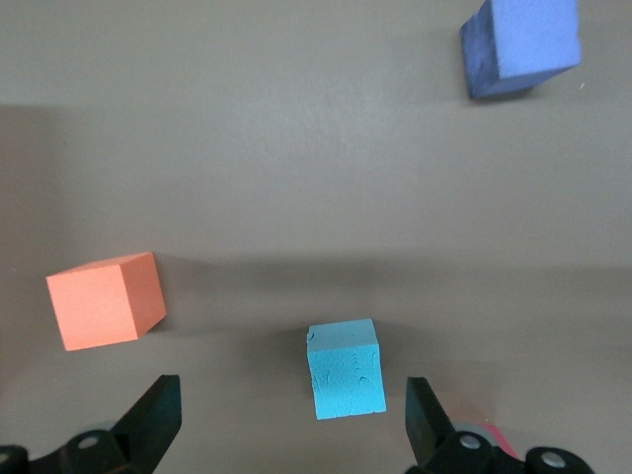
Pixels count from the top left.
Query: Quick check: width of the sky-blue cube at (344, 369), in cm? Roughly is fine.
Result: About 6 centimeters across.
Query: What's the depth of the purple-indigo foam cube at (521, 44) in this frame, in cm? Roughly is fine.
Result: I'd say 27 centimeters.
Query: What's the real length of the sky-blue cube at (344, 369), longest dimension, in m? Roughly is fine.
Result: I make the sky-blue cube at (344, 369) about 0.08 meters.
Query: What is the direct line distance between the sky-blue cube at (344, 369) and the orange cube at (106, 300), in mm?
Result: Looks like 195 millimeters.
